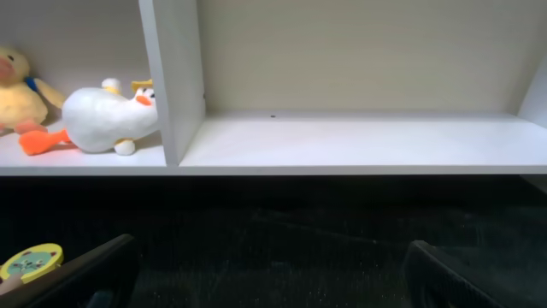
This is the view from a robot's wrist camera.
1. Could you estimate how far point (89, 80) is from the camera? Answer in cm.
~43.6cm.
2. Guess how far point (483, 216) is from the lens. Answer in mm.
~378mm.
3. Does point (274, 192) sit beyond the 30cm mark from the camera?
Yes.
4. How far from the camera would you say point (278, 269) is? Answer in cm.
~29.7cm.
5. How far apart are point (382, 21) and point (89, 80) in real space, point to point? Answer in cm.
~46.5cm.
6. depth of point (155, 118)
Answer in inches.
~13.0in.
